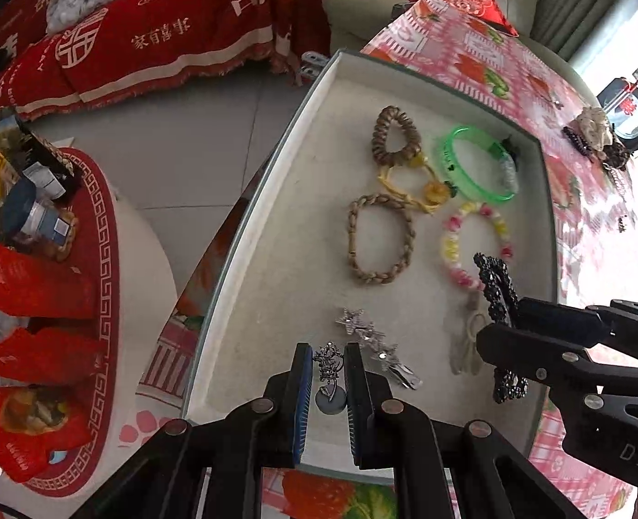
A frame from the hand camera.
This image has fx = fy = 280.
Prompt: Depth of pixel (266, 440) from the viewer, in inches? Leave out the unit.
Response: 2.6

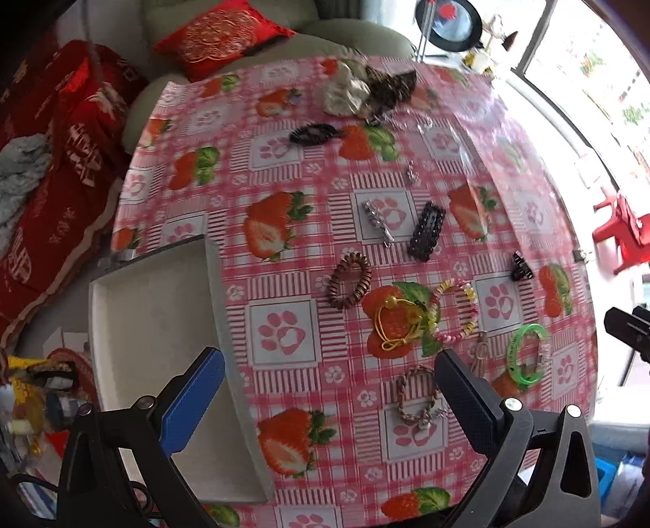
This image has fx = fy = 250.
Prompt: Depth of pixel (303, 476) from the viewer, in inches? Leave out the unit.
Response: 8.2

